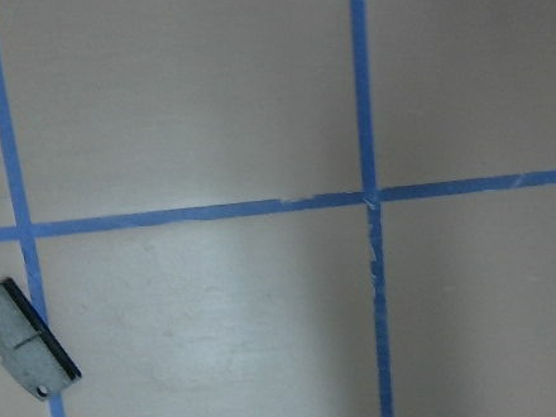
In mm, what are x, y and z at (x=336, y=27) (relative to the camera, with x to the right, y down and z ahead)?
(39, -120, 394)

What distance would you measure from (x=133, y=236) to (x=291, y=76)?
156 mm

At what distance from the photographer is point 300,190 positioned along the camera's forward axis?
40.9 cm

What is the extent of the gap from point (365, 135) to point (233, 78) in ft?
0.320

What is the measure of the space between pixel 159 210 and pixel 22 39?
5.54 inches

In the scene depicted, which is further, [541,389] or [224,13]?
[541,389]

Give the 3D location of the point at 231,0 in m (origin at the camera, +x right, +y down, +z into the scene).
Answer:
(-0.030, -0.136, 0.393)

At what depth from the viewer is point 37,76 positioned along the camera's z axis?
1.323 feet

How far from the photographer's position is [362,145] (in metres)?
0.404

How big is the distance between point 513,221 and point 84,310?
313mm

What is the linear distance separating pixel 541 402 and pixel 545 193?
6.29 inches

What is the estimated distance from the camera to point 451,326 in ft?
1.379

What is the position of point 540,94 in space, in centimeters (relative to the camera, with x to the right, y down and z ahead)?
(18.0, -7.9, 39.6)

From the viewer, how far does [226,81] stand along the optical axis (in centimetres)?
40.0

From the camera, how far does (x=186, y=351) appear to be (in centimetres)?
42.7

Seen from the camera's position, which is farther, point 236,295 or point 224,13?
point 236,295

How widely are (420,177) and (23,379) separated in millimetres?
316

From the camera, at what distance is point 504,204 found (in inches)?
16.02

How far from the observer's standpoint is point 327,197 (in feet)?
1.343

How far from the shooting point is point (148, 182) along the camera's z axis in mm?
411
